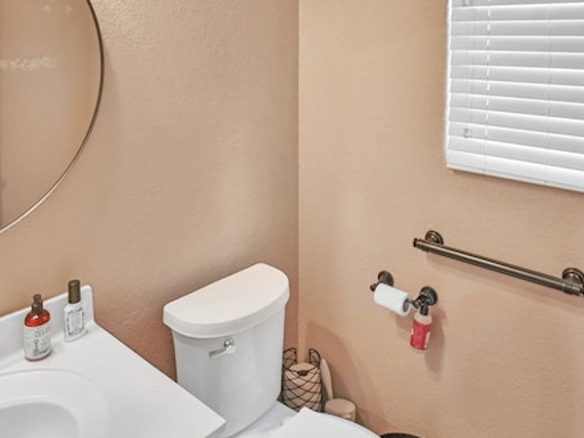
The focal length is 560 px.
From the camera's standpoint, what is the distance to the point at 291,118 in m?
1.96

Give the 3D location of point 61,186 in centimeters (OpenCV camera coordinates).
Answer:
(-56, -8, 133)

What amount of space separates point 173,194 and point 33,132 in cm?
45

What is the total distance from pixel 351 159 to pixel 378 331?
1.94 ft

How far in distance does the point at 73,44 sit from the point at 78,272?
56 centimetres

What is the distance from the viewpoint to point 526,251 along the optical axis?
1.54 meters

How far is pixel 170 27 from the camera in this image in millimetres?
1507

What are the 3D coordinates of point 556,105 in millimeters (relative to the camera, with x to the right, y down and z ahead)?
(653, -280, 1420)

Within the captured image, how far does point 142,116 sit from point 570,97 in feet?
3.53

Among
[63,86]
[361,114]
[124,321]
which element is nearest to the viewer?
[63,86]

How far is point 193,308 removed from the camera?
5.04ft

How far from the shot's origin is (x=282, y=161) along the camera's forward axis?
1.96m

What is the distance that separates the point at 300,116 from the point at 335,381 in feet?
3.26

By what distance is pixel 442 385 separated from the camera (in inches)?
70.6

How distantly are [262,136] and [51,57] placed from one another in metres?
0.76

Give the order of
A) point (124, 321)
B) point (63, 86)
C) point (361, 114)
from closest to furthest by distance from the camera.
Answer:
point (63, 86) < point (124, 321) < point (361, 114)

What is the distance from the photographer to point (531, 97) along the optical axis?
146 cm

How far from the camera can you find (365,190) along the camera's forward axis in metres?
1.86

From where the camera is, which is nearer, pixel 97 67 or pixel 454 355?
pixel 97 67

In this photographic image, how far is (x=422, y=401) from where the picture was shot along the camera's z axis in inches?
73.0

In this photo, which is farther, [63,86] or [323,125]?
[323,125]

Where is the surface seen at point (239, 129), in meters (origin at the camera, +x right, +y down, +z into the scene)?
(-0.17, -0.28, 1.77)

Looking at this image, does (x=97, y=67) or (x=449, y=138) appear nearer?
(x=97, y=67)
